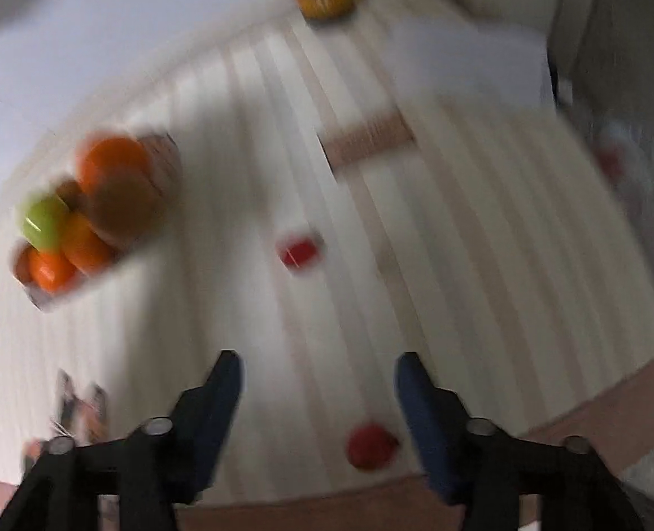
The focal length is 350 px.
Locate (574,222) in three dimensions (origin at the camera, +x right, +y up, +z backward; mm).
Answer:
(189, 33, -216)

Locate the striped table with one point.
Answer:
(461,253)

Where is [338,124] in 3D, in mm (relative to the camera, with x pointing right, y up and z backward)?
(10, 123, -287)

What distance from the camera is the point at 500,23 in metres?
0.285

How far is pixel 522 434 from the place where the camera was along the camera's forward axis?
0.189 meters

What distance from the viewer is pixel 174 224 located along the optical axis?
0.302 meters

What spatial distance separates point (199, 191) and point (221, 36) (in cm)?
21.1

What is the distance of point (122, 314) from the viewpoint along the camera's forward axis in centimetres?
29.3

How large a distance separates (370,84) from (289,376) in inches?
10.25

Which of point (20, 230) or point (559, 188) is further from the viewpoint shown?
point (20, 230)

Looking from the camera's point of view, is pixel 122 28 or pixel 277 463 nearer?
pixel 277 463

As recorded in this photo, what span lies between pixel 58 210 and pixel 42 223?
20 millimetres

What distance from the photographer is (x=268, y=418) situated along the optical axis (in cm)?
23.4

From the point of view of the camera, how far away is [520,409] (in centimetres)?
19.4

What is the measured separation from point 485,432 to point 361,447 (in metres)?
0.149

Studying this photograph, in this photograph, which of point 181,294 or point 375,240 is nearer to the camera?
point 375,240

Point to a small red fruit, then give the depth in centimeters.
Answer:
(370, 446), 19.9 centimeters

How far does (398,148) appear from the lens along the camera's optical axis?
0.874ft

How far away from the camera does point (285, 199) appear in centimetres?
27.8

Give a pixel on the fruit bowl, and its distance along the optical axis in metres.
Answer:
(94, 219), 0.228 metres
